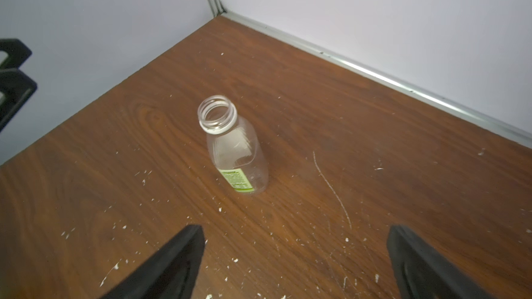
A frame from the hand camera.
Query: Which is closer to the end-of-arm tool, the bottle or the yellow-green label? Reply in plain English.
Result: Between the yellow-green label and the bottle, the end-of-arm tool is nearest to the bottle.
